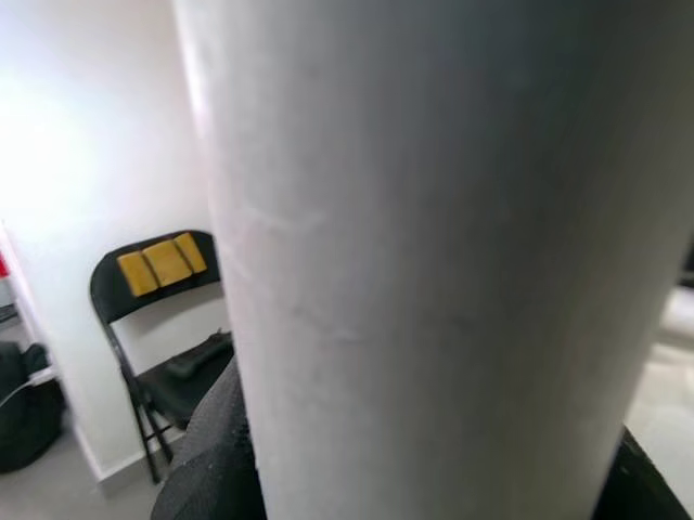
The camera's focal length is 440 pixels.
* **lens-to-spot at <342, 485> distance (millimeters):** 59
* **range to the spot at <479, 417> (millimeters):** 53
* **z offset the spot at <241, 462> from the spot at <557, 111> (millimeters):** 24
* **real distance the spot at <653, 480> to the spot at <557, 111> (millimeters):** 56
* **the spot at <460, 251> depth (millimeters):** 46
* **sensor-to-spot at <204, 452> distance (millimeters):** 65
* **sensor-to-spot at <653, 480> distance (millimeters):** 63
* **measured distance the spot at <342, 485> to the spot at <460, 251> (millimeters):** 36
